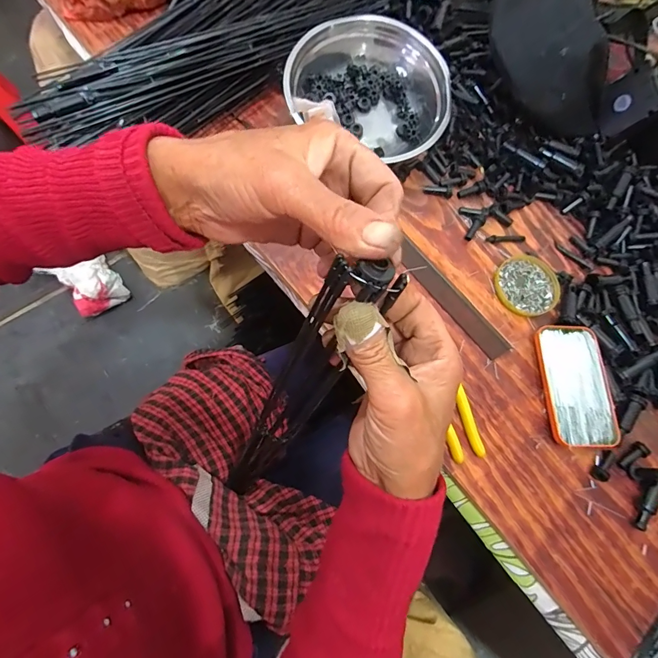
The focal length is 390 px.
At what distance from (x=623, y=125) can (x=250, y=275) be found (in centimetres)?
100.0

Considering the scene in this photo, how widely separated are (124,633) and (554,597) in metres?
0.414

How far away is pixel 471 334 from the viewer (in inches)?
19.16

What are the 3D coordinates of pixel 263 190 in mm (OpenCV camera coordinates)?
(-30, -64, 177)

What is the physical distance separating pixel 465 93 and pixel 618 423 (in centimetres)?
52.1

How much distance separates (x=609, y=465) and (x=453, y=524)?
776 mm

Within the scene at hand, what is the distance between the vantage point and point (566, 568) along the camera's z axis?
16.27 inches

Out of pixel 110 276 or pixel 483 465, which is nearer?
pixel 483 465

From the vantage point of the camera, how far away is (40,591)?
0.668 feet

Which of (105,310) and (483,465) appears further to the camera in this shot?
(105,310)

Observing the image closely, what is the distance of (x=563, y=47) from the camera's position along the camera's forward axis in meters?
0.517

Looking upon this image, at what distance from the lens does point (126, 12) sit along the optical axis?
58.6cm

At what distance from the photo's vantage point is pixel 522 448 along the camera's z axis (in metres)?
0.445

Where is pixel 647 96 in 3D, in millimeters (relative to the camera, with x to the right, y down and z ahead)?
(437, -319, 529)

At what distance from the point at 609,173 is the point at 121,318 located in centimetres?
124.9

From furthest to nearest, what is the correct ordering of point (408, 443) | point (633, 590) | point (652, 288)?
point (652, 288), point (633, 590), point (408, 443)

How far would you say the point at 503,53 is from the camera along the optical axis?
536 millimetres

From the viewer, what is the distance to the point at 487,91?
603 mm

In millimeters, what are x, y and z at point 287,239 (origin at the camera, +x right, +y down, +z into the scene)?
(-27, -57, 246)

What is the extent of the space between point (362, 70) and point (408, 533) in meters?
0.613

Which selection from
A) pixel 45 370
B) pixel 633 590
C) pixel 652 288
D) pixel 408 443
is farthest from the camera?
pixel 45 370

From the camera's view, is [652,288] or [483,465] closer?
[483,465]

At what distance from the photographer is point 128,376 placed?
112.7 cm
